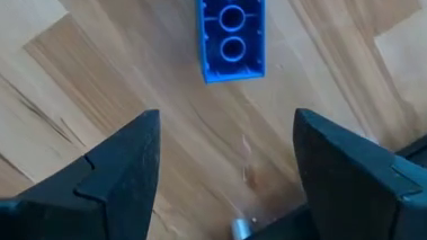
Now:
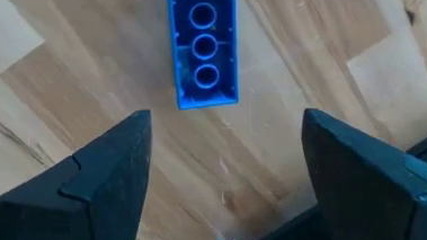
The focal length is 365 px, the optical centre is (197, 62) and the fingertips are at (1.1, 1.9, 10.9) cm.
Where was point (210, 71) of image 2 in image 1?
[236, 44]
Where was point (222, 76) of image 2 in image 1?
[249, 49]
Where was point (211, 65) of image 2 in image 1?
[238, 38]
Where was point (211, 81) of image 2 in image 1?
[237, 54]
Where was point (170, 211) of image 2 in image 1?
[193, 190]
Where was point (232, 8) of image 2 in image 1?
out of view
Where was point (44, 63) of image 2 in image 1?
[68, 35]
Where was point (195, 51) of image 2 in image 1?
[222, 22]
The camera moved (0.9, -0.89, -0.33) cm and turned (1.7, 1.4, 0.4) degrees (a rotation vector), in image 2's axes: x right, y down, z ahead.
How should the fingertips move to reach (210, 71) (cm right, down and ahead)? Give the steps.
In image 1: (236, 44)
Lens distortion: small
Without the rotation = (236, 44) rotated by (-1.7, -1.4, -0.4) degrees = (227, 55)
Disparity in x = 227 - 210 = 17 px
Pixels from centre = 227 - 197 = 30 px
Depth = (focal length * move right - pixels from centre * move ahead) / disparity = (365 * 0.9 - 30 * (-0.33)) / 17 = (328.5 - (-9.9)) / 17 = 338.4 / 17 = 19.9 cm
Right of the camera = (x - centre x) * depth / focal length = (210 - 197) * 19.9 / 365 = 0.7 cm
Down from the camera = (y - centre y) * depth / focal length = (71 - 62) * 19.9 / 365 = 0.5 cm
Offset = (right, down, depth) - fingertips = (0.7, 0.5, 19.9) - (1.1, 1.9, 10.9) = (-0.4, -1.4, 9.0) cm
Between the fingers? no
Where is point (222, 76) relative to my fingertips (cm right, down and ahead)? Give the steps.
In image 1: (249, 49)
Lens distortion: small
Without the rotation = (249, 49) rotated by (-1.7, -1.4, -0.4) degrees = (240, 60)
Disparity in x = 240 - 222 = 18 px
Pixels from centre = 240 - 197 = 43 px
Depth = (focal length * move right - pixels from centre * move ahead) / disparity = (365 * 0.9 - 43 * (-0.33)) / 18 = (328.5 - (-14.19)) / 18 = 342.69 / 18 = 19.0 cm
Right of the camera = (x - centre x) * depth / focal length = (222 - 197) * 19.0 / 365 = 1.3 cm
Down from the camera = (y - centre y) * depth / focal length = (76 - 62) * 19.0 / 365 = 0.7 cm
Offset = (right, down, depth) - fingertips = (1.3, 0.7, 19.0) - (1.1, 1.9, 10.9) = (0.2, -1.2, 8.1) cm
Between the fingers? no
